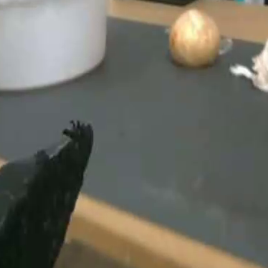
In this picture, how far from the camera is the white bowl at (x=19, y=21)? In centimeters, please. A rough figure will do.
44
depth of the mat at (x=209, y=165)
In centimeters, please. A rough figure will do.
33
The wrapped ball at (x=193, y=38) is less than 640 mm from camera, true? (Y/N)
Y
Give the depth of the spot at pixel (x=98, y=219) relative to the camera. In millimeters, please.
300
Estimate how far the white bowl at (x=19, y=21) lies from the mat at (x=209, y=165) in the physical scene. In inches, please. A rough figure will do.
10
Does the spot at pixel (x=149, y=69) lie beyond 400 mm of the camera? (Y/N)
Y
